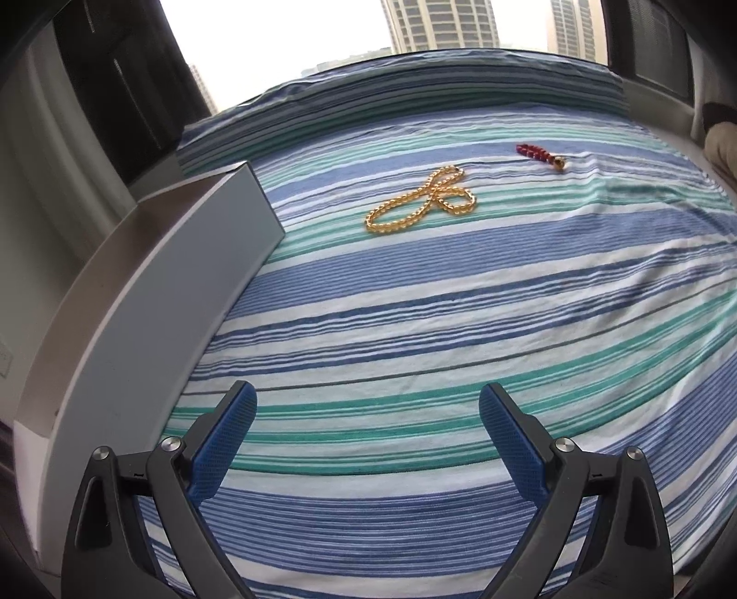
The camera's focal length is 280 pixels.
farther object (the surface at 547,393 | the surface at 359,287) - the surface at 359,287
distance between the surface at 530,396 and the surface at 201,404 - 24.1 centimetres
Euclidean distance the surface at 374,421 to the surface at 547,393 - 10.7 centimetres
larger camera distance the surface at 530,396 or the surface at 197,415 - the surface at 197,415
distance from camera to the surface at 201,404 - 19.5 centimetres
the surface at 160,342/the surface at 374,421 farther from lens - the surface at 160,342
